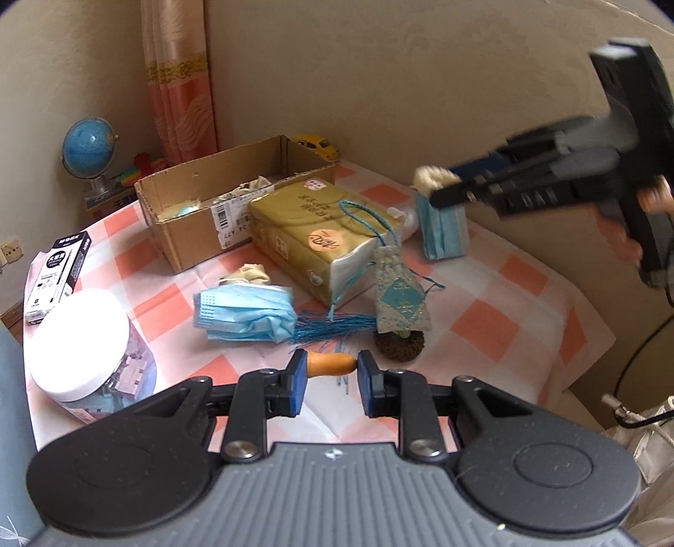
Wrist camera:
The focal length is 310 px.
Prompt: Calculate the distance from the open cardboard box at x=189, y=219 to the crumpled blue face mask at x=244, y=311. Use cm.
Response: 12.3 cm

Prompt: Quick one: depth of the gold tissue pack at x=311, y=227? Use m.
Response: 0.275 m

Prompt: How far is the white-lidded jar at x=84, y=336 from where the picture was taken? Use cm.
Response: 17.4 cm

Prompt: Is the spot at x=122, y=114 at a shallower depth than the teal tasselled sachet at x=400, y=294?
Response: nope

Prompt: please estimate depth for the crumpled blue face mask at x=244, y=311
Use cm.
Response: 23.4 cm

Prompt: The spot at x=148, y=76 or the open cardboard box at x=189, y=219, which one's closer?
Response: the open cardboard box at x=189, y=219

